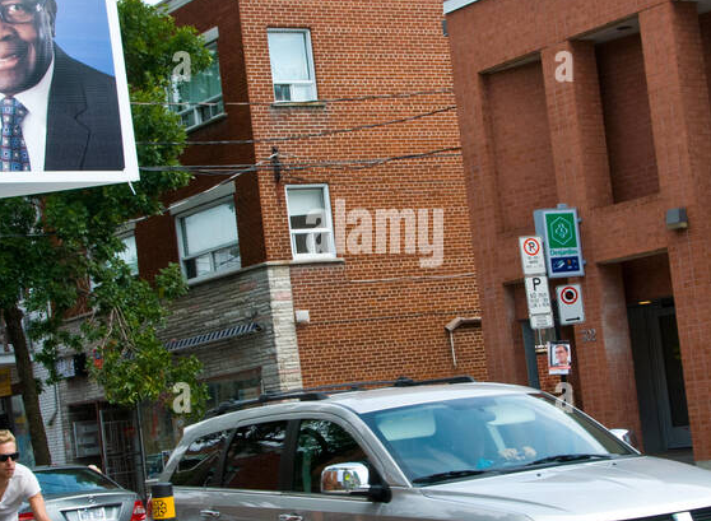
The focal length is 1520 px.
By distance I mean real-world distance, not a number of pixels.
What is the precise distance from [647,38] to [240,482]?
538 inches

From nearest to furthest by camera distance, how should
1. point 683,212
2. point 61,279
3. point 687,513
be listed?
point 687,513 → point 683,212 → point 61,279

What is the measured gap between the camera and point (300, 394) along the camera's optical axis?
10215 millimetres

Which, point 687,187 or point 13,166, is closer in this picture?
point 13,166

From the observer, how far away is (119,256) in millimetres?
31527

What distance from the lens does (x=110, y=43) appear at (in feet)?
21.3

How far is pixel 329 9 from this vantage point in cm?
3191

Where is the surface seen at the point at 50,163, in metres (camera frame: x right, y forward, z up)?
(-1.23, 6.17, 0.39)

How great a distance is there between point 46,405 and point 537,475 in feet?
113

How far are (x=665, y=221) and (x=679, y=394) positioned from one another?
357cm

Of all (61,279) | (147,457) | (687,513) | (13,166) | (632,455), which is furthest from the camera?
(147,457)

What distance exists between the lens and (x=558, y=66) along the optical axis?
927 inches

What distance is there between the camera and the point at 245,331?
102ft

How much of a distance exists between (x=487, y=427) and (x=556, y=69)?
49.1 feet

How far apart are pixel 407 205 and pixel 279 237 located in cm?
322

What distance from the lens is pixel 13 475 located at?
10001 mm

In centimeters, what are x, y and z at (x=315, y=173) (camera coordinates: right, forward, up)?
(-82, 3123, 177)

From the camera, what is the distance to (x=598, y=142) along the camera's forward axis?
2347cm

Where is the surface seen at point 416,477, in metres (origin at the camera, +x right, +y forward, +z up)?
(0.35, 8.84, -1.26)

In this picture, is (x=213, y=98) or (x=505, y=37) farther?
(x=213, y=98)

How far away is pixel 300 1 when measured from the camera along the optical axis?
31.6 meters

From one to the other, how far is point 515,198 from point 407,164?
24.9 ft

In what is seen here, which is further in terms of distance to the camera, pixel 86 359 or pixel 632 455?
pixel 86 359
